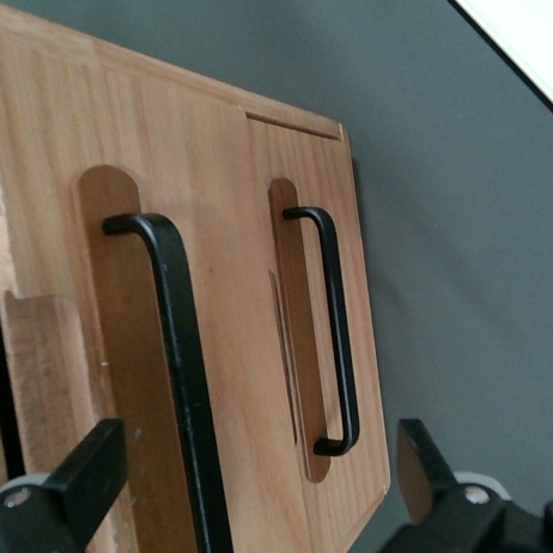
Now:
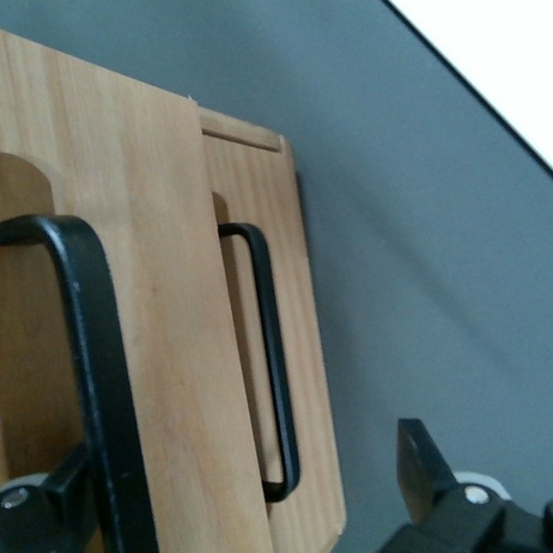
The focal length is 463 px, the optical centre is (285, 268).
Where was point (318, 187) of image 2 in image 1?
[374, 173]
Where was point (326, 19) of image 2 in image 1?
[386, 13]
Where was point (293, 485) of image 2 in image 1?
[352, 443]
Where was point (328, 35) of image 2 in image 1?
[388, 28]
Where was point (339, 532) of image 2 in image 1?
[384, 492]
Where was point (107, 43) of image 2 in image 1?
[172, 34]
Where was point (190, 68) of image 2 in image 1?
[253, 59]
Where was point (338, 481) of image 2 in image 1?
[385, 446]
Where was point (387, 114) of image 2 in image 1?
[443, 104]
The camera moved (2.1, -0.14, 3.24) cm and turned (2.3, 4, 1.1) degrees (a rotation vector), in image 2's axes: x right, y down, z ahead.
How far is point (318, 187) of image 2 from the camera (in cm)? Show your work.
Match in image 1: (374, 173)
Lens distortion: small
Corrected for the turn = (374, 173) rotated by (-2.3, -4, -1.1) degrees = (339, 192)
Disparity in x = 339 - 318 = 21 px
Pixels from centre = 339 - 285 = 54 px
Depth = (focal length × move right - pixels from centre × move ahead) / disparity = (463 × 2.1 - 54 × 3.24) / 21 = (972.3 - 174.96) / 21 = 797.34 / 21 = 38.0 cm
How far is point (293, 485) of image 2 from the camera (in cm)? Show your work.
Match in image 1: (352, 443)
Lens distortion: small
Corrected for the turn = (352, 443) rotated by (-2.3, -4, -1.1) degrees = (324, 462)
Disparity in x = 324 - 293 = 31 px
Pixels from centre = 324 - 285 = 39 px
Depth = (focal length × move right - pixels from centre × move ahead) / disparity = (463 × 2.1 - 39 × 3.24) / 31 = (972.3 - 126.36) / 31 = 845.94 / 31 = 27.3 cm
